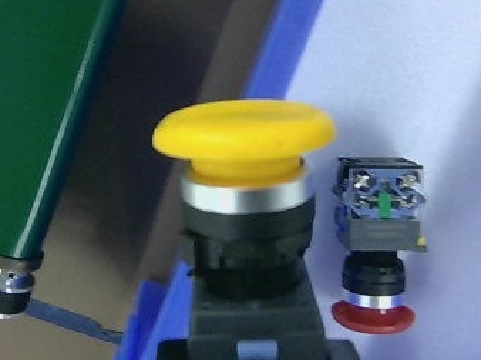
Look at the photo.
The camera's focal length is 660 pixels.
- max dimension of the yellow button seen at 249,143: 3.8 centimetres
